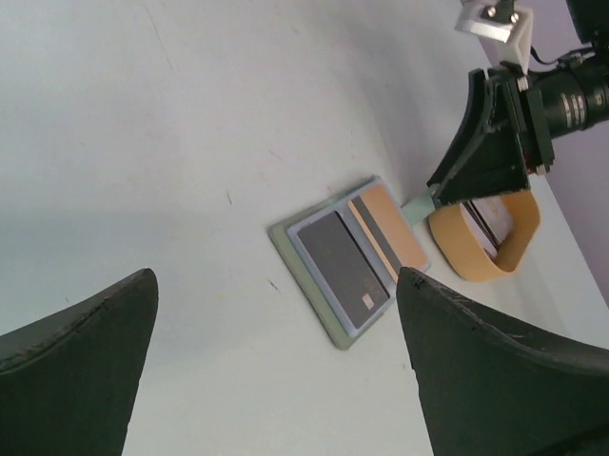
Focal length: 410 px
Operator: Please give distance of the holder at (348, 261) from the spot at (397, 211). Give it in millimeters. Just the number.
Robot: 87
Operator: Depth of the holder at (348, 261) from the viewer? Give it in millimeters. Just the number.
Robot: 326
Operator: is the camera less than 110 millimeters away from the spot at (572, 347)
Return a boolean.
Robot: true
Operator: What's the additional depth of the spot at (445, 145) compared with the spot at (397, 211)? Give it in millimeters. Just the number.
Robot: 145
